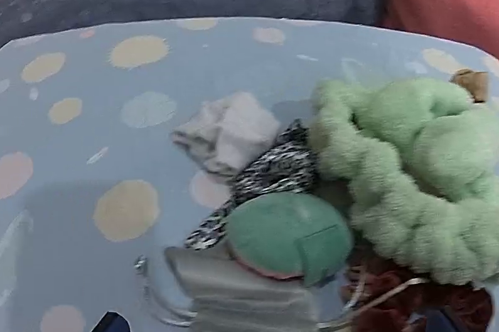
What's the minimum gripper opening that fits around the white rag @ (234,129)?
5.9 cm

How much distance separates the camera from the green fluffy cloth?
18.5 cm

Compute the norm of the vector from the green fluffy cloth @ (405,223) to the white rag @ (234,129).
12.2 cm

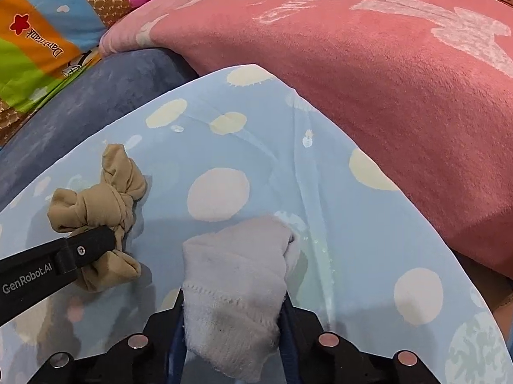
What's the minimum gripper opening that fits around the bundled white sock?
3.9 cm

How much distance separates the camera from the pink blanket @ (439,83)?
15.5 cm

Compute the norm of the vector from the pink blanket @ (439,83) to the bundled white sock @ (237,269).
23.0 cm

